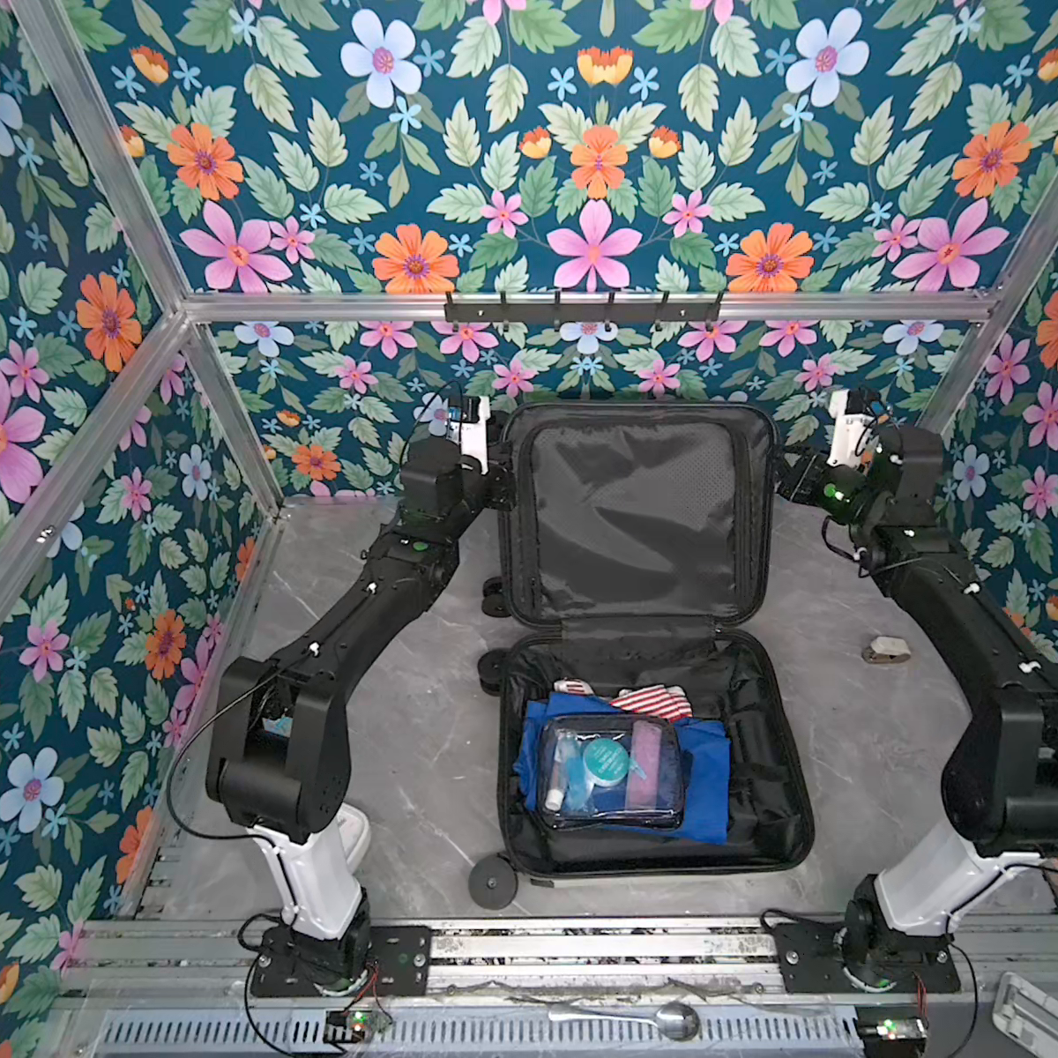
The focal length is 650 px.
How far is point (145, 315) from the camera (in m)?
0.895
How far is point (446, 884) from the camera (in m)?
0.808
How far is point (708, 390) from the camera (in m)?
1.084
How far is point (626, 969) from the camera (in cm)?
75.9
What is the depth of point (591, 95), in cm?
75.1
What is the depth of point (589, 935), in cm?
78.0
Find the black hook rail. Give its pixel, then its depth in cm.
(502, 310), 93.1 cm
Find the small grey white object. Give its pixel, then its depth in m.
(876, 651), 0.990 m
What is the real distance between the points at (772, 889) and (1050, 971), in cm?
30.7
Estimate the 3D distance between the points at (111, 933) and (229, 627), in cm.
46.5
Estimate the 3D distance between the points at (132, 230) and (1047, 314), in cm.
122.9
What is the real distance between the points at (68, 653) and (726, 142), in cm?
100.6
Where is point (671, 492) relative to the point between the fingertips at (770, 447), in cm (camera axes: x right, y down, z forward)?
-12.1, 5.4, 4.9
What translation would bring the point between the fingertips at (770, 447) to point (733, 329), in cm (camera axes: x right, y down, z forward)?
-0.7, -20.8, 14.6
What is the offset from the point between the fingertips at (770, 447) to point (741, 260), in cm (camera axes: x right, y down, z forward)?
-1.9, -27.4, 6.1
